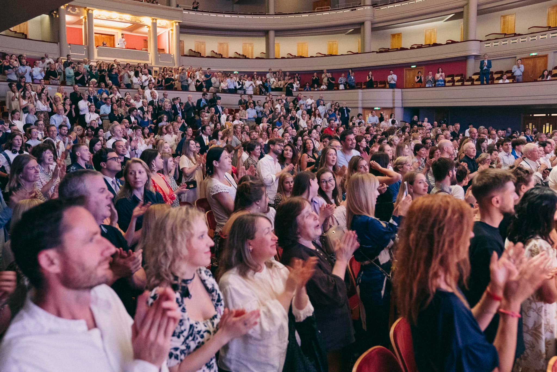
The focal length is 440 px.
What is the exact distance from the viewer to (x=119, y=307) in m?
1.49

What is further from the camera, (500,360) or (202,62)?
(202,62)

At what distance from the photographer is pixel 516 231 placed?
2.52 meters

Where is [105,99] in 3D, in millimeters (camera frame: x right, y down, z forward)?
(-4527, -2258, 11477)

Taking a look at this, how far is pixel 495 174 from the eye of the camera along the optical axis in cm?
236

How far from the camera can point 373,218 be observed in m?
3.03

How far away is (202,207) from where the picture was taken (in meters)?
4.55

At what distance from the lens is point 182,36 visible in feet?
86.0

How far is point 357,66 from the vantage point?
23062 mm

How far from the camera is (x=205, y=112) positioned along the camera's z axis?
42.8 ft

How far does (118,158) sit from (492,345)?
3867mm

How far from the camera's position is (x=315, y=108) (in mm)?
16375

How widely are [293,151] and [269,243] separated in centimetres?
379

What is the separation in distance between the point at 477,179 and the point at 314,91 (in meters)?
19.4

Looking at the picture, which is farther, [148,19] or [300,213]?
[148,19]

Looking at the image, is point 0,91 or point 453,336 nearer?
point 453,336

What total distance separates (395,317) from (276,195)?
5.81 feet

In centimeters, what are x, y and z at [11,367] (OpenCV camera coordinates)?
(-68, 46, 111)

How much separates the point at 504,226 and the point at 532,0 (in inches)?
826

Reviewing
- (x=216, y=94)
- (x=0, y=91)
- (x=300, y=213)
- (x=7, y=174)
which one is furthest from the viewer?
(x=216, y=94)

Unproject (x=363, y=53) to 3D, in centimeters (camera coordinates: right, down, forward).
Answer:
(439, -688, 2277)

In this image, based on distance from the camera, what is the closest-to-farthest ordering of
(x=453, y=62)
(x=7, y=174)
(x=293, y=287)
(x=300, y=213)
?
(x=293, y=287)
(x=300, y=213)
(x=7, y=174)
(x=453, y=62)

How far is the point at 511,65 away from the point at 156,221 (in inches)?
845
